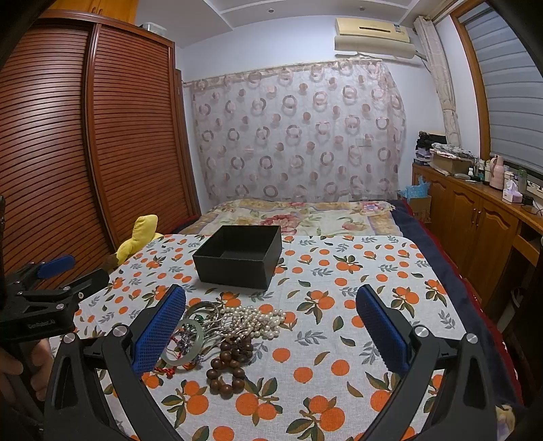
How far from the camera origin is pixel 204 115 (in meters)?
2.07

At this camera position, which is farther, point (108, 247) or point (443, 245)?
point (443, 245)

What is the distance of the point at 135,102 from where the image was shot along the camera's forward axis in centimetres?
82.6

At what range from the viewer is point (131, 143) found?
86.7cm

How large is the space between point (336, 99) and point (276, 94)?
61.9 cm

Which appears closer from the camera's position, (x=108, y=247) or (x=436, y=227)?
(x=108, y=247)

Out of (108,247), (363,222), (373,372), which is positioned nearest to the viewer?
(373,372)

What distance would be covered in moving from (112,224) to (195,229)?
0.50m

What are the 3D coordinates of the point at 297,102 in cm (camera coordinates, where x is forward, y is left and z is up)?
(185.6, -27.7, 129.3)

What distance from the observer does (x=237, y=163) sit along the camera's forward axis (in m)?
2.24

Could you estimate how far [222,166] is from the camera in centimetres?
228.9

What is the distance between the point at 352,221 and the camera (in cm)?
119.9

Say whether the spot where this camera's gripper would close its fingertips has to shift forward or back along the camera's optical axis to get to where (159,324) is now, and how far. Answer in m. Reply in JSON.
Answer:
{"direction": "back", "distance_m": 0.051}

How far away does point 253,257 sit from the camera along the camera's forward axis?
414 millimetres

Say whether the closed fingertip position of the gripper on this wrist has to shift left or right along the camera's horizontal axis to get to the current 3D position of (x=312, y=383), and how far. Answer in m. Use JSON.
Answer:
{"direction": "right", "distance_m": 0.044}

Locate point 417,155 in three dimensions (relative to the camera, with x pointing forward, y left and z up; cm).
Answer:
(173.8, -157.7, 78.9)

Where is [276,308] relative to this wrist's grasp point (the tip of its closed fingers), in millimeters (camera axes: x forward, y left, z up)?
(158, -7, -78)

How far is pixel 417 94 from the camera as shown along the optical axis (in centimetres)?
146.6

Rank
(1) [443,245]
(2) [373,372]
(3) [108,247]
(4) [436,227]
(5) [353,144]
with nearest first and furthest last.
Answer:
(2) [373,372]
(3) [108,247]
(1) [443,245]
(4) [436,227]
(5) [353,144]

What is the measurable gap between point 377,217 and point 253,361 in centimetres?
122.6

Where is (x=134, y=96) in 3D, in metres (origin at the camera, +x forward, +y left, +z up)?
(0.808, 0.759, 0.742)

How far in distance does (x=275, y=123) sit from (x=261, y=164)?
0.47 metres

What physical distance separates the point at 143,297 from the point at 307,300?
0.29m

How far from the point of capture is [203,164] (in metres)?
2.32

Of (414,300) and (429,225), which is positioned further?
(429,225)

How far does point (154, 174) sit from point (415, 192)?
2061 mm

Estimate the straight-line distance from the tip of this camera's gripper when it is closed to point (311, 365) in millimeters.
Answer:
142
